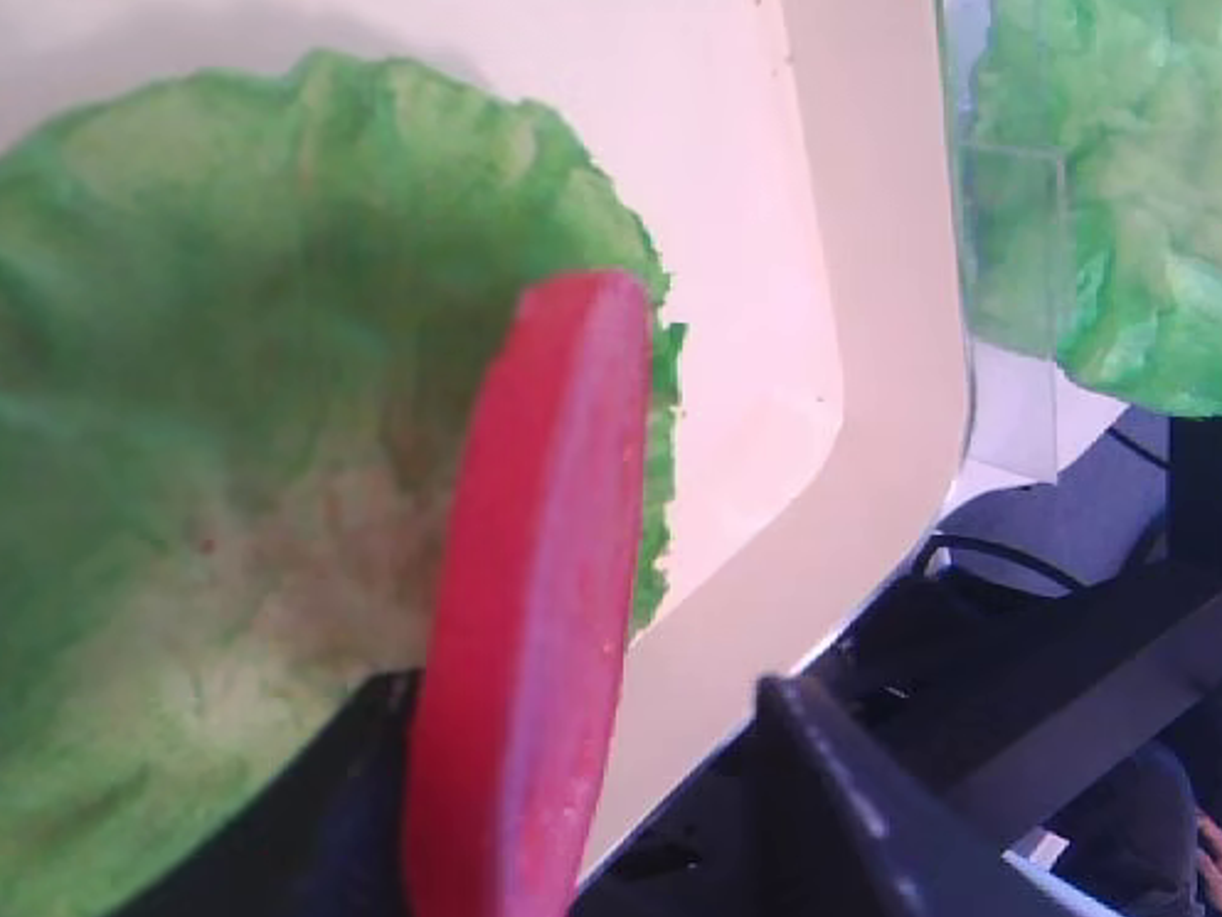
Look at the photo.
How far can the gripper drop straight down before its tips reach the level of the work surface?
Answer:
7.1 centimeters
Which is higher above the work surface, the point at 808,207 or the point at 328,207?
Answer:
the point at 328,207
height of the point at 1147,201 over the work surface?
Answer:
3.2 centimeters
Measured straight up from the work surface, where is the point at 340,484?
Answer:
2.5 centimeters
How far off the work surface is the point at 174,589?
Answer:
2.3 centimeters
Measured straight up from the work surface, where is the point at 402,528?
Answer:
2.7 centimeters
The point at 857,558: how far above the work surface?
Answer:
1.9 centimeters
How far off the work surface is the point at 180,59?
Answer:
0.0 centimeters
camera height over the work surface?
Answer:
14.3 centimeters
